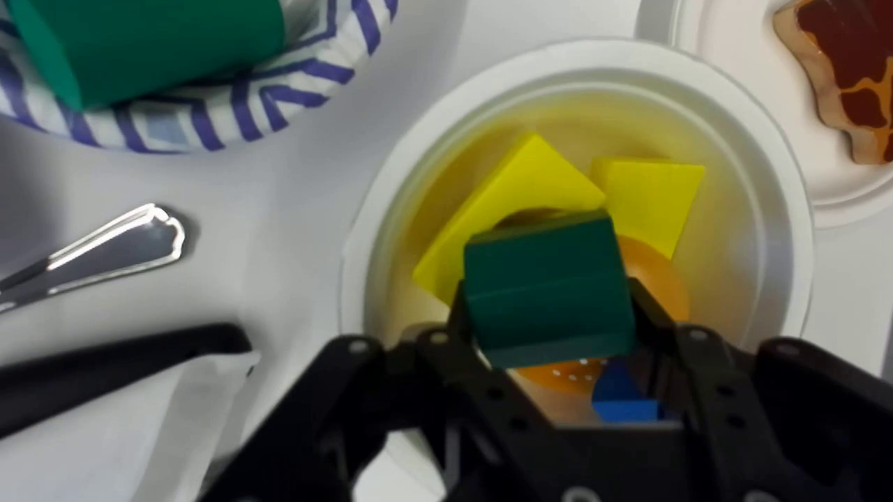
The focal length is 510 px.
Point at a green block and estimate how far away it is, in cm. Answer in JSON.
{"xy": [548, 289], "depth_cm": 13.9}
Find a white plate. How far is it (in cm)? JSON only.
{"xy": [750, 51], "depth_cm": 21.4}
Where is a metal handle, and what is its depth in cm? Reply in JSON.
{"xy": [125, 248], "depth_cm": 18.4}
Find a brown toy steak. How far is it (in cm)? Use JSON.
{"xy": [851, 77], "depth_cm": 21.1}
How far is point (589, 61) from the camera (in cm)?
14.1
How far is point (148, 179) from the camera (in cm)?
18.4
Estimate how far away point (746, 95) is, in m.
0.149
